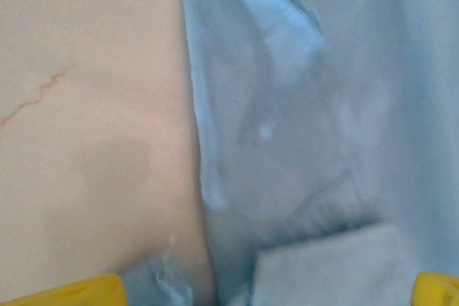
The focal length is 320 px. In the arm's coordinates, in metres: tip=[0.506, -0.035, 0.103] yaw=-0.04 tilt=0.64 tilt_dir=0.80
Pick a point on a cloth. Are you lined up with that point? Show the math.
Cloth: at (369, 138)
Going straight down, the gripper lands at: (199, 241)
Offset right in the image ≈ 0.112 m
Offset up in the image ≈ 0.057 m
Image right, in the arm's axes = (cos(yaw), sin(yaw)) = (cos(-0.04), sin(-0.04)) = (0.999, -0.040)
Image up, in the arm's axes = (-sin(yaw), cos(yaw)) = (0.040, 0.999)
Move = offset right × image right + offset up × image up = 0.112 × (0.999, -0.040) + 0.057 × (0.040, 0.999) = (0.114, 0.052) m
Goal = tip + move = (0.506, -0.035) + (0.114, 0.052) = (0.620, 0.017) m
Length of the move = √(0.114² + 0.052²) = 0.125 m
Lined up (within 0.02 m)? 0.125 ≥ 0.02, so no
